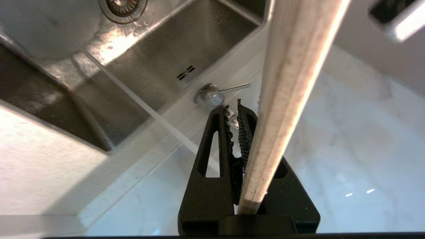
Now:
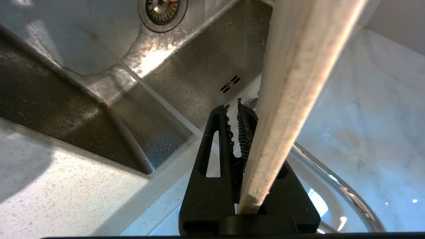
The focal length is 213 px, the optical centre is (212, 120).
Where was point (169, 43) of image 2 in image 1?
[131, 34]
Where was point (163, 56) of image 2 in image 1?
[126, 46]
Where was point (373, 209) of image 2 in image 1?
[306, 181]
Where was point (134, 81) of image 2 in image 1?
[96, 69]
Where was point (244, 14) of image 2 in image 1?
[201, 11]
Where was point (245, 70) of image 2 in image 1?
[200, 61]
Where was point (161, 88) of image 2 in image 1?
[123, 75]
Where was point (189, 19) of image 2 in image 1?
[149, 13]
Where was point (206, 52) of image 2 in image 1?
[166, 44]
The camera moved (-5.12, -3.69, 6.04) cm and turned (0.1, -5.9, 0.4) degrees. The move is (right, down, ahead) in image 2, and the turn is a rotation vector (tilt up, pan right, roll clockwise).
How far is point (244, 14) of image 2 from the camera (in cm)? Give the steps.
Same point in image 1: (201, 11)
Lens distortion: small
With the camera's turn undone = (201, 11) rotated by (-0.1, 5.9, -0.4) degrees = (222, 11)
Disparity in x = 222 − 244 = -22 px
Pixels from centre = 222 − 212 = 10 px
Depth = (focal length × move right − pixels from centre × move ahead) / disparity = (213 × (-5.12) − 10 × 6.04) / (-22) = (-1090.56 − 60.4) / (-22) = -1150.96 / (-22) = 52.3 cm
